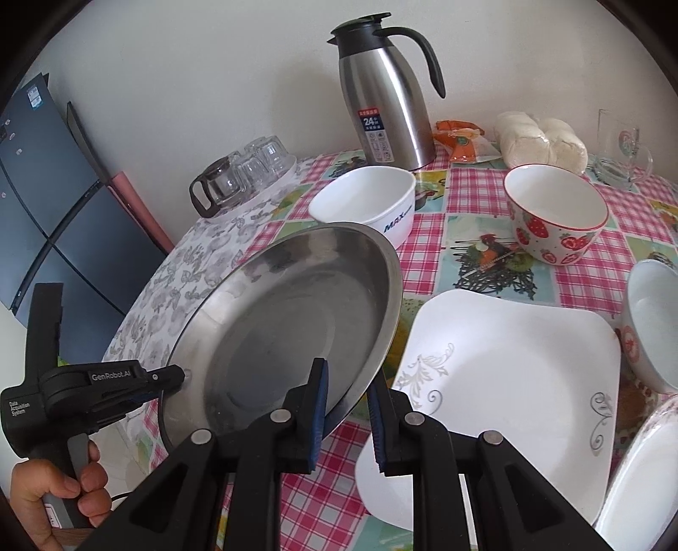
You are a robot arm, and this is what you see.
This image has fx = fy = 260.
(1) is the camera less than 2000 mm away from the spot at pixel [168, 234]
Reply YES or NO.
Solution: YES
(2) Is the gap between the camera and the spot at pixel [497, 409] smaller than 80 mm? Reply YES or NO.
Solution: NO
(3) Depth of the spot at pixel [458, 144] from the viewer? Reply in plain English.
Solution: It's roughly 334 mm from the lens.
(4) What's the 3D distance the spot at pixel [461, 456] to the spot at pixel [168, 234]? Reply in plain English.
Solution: Estimated: 1666 mm.
